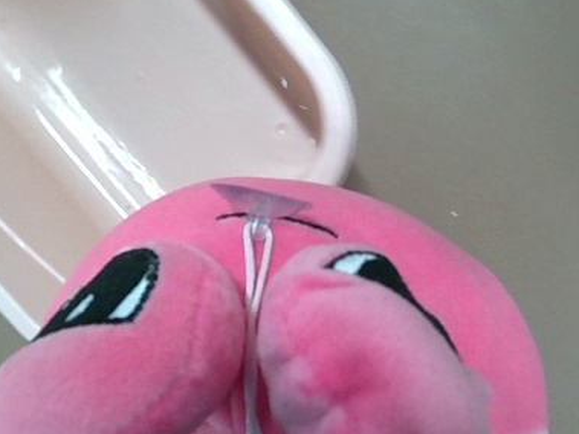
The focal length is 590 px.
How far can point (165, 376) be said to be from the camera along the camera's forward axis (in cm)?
10.3

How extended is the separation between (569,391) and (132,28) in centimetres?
43.2

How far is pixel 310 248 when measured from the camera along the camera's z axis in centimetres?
13.1

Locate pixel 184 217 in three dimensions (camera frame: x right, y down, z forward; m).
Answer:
(-0.027, 0.000, 0.153)

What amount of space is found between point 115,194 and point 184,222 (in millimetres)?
343

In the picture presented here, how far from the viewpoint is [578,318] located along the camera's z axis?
42.8cm

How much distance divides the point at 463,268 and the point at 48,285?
11.07 inches

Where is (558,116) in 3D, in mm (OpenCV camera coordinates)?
(190, -71, 413)

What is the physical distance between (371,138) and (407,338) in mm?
345

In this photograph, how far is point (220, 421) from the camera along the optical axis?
0.439 ft

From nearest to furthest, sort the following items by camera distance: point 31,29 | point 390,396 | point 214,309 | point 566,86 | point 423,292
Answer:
point 390,396, point 214,309, point 423,292, point 566,86, point 31,29

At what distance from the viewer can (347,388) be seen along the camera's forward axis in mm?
100

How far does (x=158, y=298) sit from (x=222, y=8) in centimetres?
37.1

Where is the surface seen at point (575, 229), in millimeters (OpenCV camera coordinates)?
(208, 10, 421)

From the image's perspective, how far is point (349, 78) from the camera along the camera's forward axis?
0.433 m

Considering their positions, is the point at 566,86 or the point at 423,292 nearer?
the point at 423,292

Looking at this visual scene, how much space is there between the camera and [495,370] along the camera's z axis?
5.74 inches

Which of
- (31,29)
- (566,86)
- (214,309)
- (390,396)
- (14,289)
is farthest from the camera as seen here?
(31,29)

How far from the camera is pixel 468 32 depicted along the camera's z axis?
416 mm

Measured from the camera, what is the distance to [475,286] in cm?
15.5

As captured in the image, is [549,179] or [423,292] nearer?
[423,292]

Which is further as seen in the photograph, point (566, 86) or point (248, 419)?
point (566, 86)

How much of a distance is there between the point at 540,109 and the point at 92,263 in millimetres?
358
